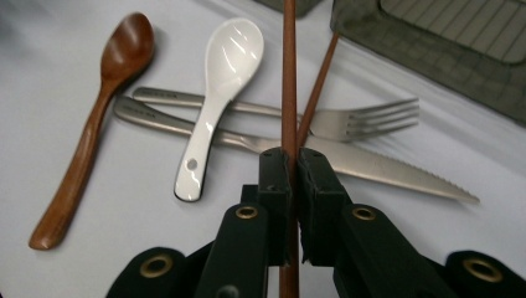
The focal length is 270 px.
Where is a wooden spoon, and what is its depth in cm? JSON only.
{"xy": [128, 51], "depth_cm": 20.6}
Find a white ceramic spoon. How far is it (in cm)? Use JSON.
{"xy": [235, 49], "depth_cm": 19.1}
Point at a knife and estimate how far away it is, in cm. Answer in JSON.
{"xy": [355, 162], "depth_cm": 15.3}
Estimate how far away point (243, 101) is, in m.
0.19
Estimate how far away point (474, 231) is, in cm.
13.1
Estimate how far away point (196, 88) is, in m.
0.20
